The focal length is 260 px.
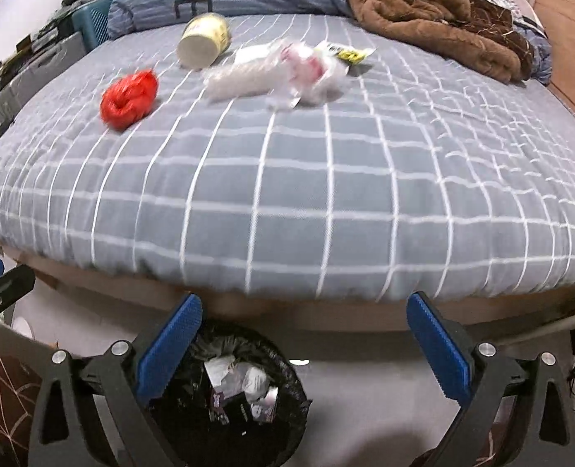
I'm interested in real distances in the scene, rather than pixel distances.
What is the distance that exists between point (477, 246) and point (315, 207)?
13.7 cm

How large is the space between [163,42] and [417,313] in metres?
0.758

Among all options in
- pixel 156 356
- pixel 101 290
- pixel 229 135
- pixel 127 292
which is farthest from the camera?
pixel 101 290

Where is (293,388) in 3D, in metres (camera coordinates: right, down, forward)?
(0.005, 0.227, 0.325)

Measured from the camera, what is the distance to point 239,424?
1.456ft

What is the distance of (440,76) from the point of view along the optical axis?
32.6cm

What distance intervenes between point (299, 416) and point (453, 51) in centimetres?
81.0

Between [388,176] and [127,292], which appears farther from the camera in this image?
[127,292]

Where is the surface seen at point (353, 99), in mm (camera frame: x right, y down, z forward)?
(71, -149, 248)

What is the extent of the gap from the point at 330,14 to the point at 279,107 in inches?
30.40

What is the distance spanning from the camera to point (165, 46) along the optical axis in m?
0.436

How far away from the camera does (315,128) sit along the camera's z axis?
203 mm

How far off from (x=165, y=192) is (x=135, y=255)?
0.056 m

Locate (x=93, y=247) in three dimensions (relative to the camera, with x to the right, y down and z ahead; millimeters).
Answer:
(-171, 13, 176)

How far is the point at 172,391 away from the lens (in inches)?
14.90

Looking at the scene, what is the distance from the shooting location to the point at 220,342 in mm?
426

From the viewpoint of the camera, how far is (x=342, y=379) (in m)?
0.546

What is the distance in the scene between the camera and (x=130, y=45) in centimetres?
53.0

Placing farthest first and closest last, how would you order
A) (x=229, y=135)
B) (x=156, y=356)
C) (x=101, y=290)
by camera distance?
(x=101, y=290) > (x=229, y=135) > (x=156, y=356)

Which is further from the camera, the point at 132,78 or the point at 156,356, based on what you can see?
the point at 132,78

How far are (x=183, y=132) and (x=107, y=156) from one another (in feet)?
0.282

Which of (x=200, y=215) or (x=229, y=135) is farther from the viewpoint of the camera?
(x=229, y=135)

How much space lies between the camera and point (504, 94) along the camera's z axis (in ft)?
1.060
